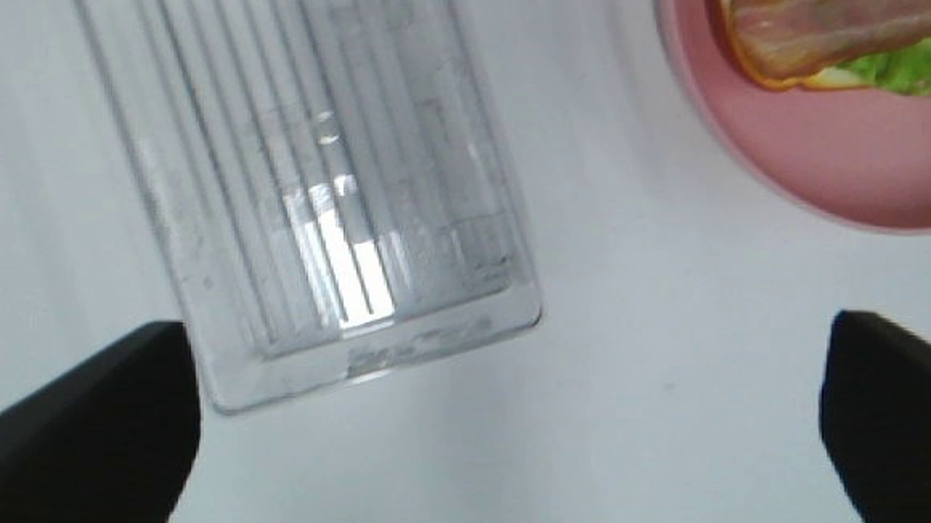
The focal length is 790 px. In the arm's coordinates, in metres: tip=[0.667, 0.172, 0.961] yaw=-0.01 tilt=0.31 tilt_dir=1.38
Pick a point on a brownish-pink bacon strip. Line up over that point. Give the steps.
Brownish-pink bacon strip: at (843, 7)
Spot straight below the gripper: (469, 203)
Offset right in the picture ≈ 0.153 m
Offset up in the picture ≈ 0.088 m
Picture right, in the arm's axes = (cos(yaw), sin(yaw)) = (cos(-0.01), sin(-0.01)) = (1.000, -0.010)
Picture up, in the arm's axes = (-sin(yaw), cos(yaw)) = (0.010, 1.000)
Move = offset right * picture right + offset up * picture up = 0.153 * (1.000, -0.010) + 0.088 * (0.010, 1.000) = (0.154, 0.086) m
Goal = tip + move = (0.667, 0.172) + (0.154, 0.086) = (0.821, 0.258) m
Distance to move = sqrt(0.154^2 + 0.086^2) = 0.176 m
Lined up before the move (within 0.02 m)? 0.176 >= 0.02, so no
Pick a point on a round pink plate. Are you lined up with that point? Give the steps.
Round pink plate: at (872, 158)
Spot straight below the gripper: (469, 203)
Offset right in the picture ≈ 0.185 m
Offset up in the picture ≈ 0.024 m
Picture right, in the arm's axes = (cos(yaw), sin(yaw)) = (cos(-0.01), sin(-0.01)) = (1.000, -0.010)
Picture up, in the arm's axes = (-sin(yaw), cos(yaw)) = (0.010, 1.000)
Move = offset right * picture right + offset up * picture up = 0.185 * (1.000, -0.010) + 0.024 * (0.010, 1.000) = (0.185, 0.022) m
Goal = tip + move = (0.667, 0.172) + (0.185, 0.022) = (0.852, 0.194) m
Distance to move = sqrt(0.185^2 + 0.022^2) = 0.186 m
Lined up (within 0.02 m)? 0.186 >= 0.02, so no
